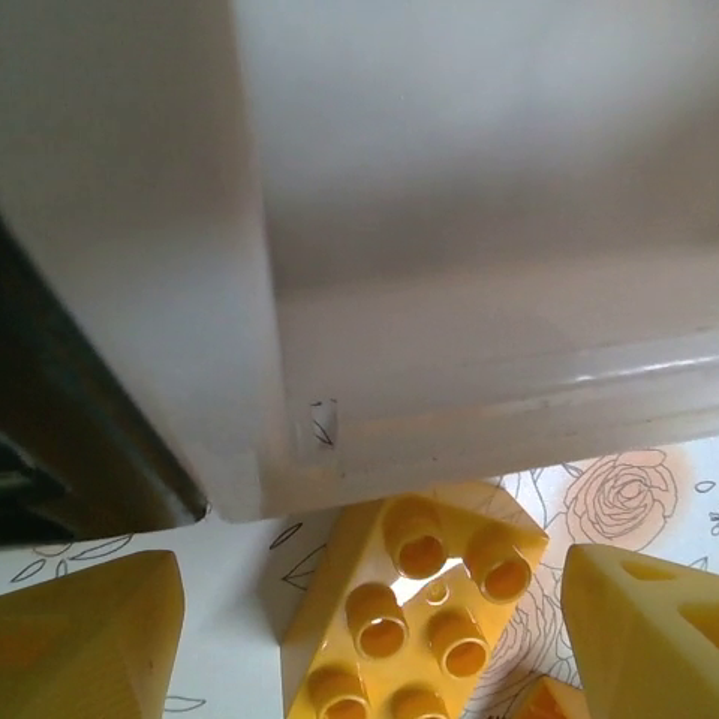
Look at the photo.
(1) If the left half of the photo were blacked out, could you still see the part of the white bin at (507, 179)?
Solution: yes
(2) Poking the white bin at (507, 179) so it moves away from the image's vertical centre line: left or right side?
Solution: left
